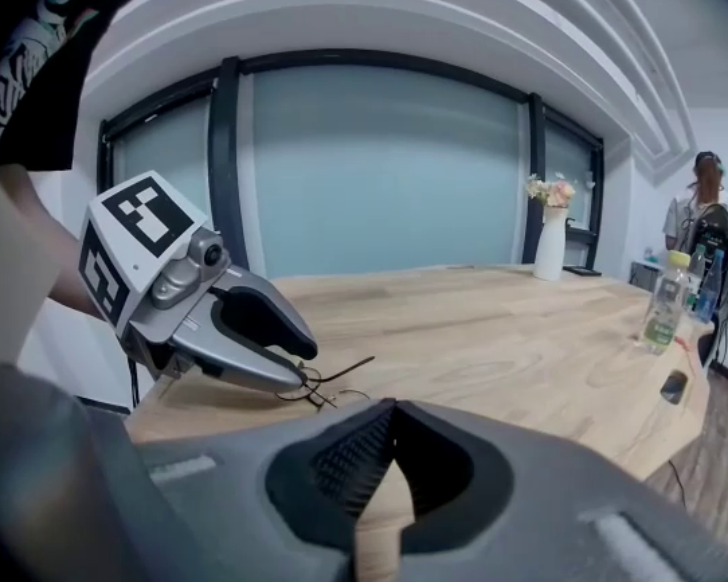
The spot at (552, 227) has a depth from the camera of 47.1 cm.
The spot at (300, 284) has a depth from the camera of 62.2 cm.
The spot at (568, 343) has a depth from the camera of 21.7 cm.
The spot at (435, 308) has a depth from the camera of 38.6 cm.
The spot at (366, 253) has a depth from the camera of 104.8 cm.
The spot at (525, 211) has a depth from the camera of 102.6 cm.
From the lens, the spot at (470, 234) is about 106.7 cm away.
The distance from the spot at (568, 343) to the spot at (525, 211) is 123.2 cm.
